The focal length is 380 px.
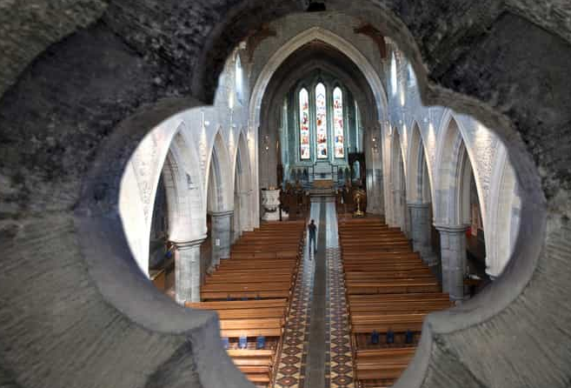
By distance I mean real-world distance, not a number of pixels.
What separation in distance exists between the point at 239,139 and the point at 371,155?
9253 millimetres

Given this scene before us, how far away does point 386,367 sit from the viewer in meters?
4.87

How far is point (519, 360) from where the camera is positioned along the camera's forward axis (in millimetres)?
992

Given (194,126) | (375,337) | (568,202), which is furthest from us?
(194,126)

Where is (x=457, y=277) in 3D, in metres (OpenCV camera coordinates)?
(4.19, 2.04, 8.94)

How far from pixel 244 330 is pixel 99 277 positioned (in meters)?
5.74

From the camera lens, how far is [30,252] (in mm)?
1096

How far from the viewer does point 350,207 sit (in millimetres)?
22078

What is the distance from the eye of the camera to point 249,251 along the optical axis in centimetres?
1268

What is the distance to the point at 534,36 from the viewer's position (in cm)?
99

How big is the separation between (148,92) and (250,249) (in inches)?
472

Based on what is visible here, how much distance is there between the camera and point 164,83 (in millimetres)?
1148

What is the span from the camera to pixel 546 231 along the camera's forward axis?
103 cm

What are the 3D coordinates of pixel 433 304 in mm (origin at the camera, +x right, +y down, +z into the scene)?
(2891, 2167, 7192)

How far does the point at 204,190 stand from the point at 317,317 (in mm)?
3932

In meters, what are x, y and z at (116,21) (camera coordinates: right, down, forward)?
(-0.47, -0.48, 1.09)

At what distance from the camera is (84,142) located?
3.83 ft

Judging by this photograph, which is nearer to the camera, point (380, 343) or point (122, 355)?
point (122, 355)

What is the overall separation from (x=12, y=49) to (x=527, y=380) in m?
1.62

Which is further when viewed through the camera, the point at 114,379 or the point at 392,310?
the point at 392,310

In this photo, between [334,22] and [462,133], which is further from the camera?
[334,22]

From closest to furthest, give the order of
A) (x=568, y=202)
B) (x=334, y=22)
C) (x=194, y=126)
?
(x=568, y=202), (x=194, y=126), (x=334, y=22)

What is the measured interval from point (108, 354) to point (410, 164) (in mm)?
12018
